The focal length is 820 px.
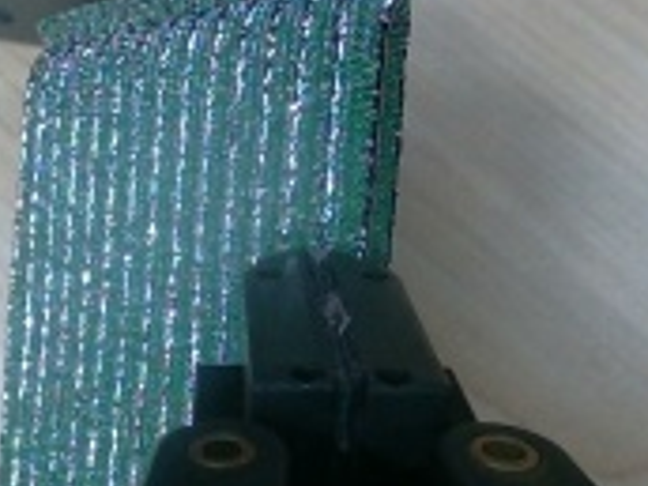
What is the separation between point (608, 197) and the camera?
20.5 centimetres

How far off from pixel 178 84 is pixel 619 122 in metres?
0.115

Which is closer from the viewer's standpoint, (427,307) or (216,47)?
(216,47)

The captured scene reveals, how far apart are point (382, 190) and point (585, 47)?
114 mm

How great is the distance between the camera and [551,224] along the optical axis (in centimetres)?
20.4

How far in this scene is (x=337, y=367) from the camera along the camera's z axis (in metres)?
0.084

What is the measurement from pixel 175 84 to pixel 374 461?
8.7cm

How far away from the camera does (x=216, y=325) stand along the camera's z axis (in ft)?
0.430

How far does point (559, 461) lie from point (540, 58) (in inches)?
5.94

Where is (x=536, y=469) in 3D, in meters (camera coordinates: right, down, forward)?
(0.018, 0.020, 0.072)

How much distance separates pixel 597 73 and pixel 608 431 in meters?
0.086

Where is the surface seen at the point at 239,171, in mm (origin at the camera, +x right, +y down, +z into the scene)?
(-14, -11, 132)

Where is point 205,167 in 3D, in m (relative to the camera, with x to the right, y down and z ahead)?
(-0.020, -0.013, 0.137)

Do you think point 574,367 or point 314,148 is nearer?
point 314,148

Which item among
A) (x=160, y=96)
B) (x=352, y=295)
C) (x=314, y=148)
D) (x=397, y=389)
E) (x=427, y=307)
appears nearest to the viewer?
(x=397, y=389)

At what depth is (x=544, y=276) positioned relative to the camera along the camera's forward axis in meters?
0.202

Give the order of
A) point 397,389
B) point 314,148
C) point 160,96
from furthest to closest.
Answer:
point 160,96, point 314,148, point 397,389

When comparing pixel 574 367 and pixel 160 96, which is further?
pixel 574 367

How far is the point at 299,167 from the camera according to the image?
0.405 ft

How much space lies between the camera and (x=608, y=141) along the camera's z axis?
0.206 meters

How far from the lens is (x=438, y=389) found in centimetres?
8.0

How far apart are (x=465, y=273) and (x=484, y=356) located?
20mm

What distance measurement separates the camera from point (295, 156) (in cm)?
12.4
